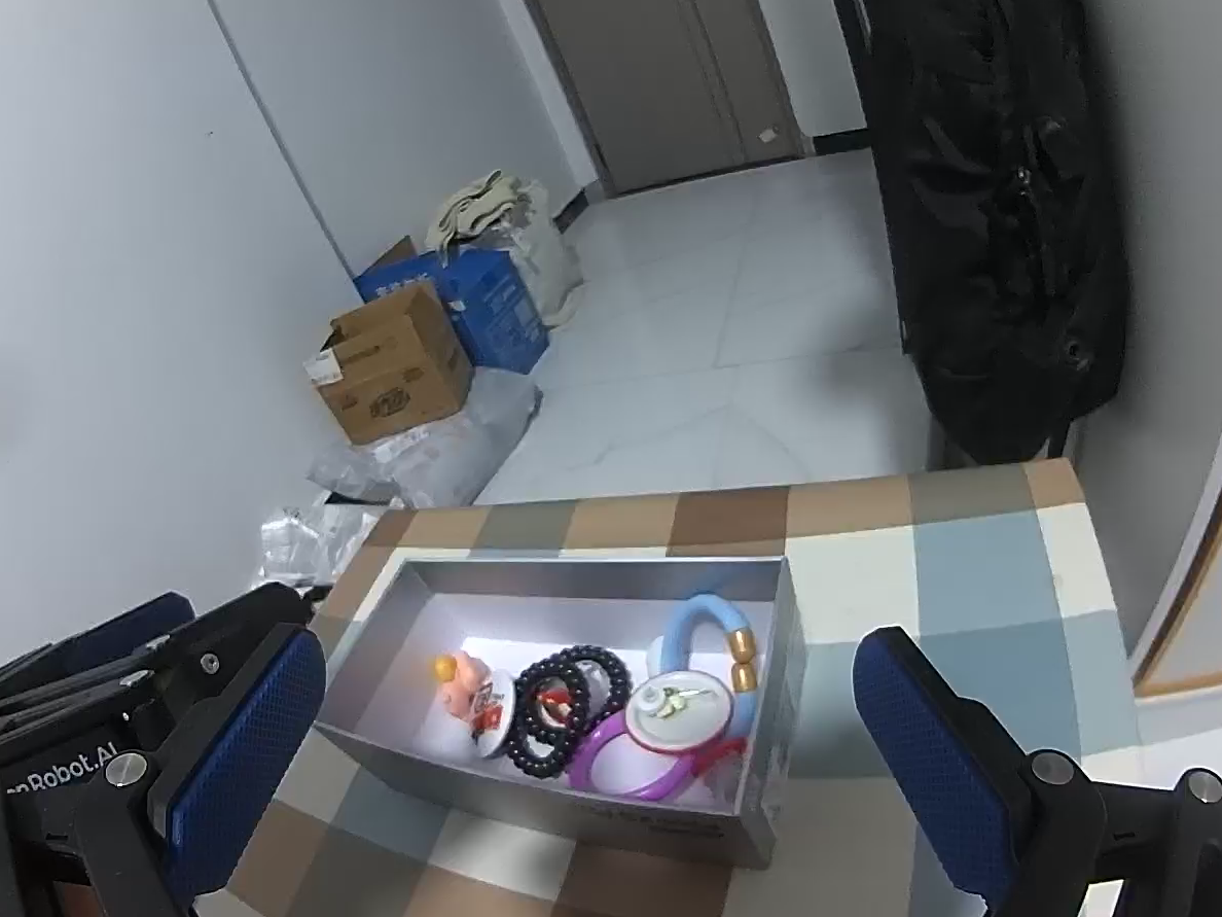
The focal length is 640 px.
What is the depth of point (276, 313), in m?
1.156
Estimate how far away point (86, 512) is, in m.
0.776
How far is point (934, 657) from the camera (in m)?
0.217
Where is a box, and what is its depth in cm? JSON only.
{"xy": [389, 371], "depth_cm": 114.2}
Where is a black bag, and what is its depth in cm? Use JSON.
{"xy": [1000, 195], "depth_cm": 30.3}
